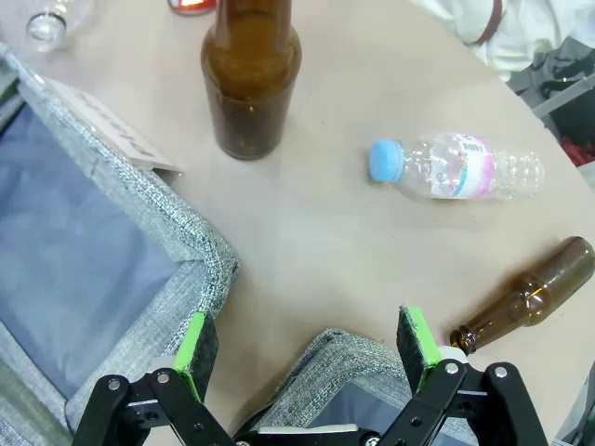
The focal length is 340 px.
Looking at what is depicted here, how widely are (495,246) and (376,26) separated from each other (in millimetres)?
258

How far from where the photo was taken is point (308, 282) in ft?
0.85

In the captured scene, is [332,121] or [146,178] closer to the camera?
[146,178]

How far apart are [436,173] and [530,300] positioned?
145mm

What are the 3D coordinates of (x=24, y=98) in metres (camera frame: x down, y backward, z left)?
(-0.123, -0.219, 0.254)

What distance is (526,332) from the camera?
0.28 metres

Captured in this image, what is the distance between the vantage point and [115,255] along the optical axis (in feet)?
0.77

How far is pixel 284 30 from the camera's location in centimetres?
14.3

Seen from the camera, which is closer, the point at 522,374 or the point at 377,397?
the point at 377,397

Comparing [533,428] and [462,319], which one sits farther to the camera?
[462,319]

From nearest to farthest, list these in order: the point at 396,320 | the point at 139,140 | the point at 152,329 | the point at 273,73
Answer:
the point at 273,73 < the point at 152,329 < the point at 139,140 < the point at 396,320

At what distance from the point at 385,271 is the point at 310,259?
0.211 ft

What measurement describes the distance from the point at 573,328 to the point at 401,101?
34.0cm

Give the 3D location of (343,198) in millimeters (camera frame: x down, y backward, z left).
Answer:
(-26, -273, -38)

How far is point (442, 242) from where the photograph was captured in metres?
0.28

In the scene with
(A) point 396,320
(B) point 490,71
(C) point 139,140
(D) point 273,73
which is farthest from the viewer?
(B) point 490,71

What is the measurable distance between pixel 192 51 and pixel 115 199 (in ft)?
0.50

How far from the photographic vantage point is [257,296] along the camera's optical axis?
0.25 metres

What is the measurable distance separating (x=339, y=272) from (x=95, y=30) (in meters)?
0.34

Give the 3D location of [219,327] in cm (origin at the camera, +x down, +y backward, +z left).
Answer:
(7.4, -24.5, 5.9)

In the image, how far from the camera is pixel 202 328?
0.12 m

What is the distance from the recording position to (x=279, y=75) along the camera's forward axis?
0.16 metres

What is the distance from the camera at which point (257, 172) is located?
0.870ft
